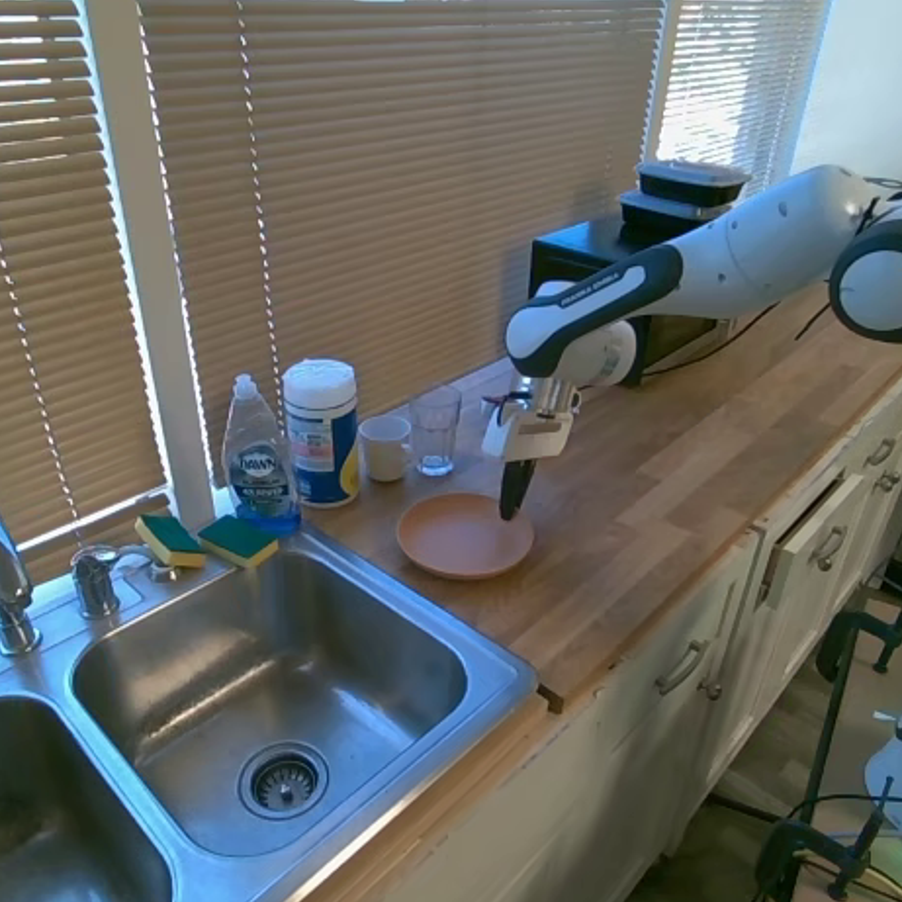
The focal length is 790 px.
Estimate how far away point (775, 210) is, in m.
0.76
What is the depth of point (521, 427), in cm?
108.9
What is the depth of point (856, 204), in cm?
72.1
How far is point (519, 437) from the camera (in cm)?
108.8
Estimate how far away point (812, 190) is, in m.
0.73
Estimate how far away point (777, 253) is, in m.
0.77
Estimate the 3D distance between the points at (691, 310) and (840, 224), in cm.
16.5
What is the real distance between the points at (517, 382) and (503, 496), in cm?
17.1
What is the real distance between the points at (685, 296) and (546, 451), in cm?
37.9
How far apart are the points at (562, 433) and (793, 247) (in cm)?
48.7
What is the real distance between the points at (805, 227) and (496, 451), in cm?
45.8
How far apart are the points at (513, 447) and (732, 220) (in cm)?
40.3
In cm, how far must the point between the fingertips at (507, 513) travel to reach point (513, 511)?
1.5
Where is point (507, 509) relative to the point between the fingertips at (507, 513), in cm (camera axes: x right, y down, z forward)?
-0.2, -0.7, -1.6
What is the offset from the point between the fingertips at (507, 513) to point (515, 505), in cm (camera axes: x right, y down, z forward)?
0.9, -1.3, -1.4
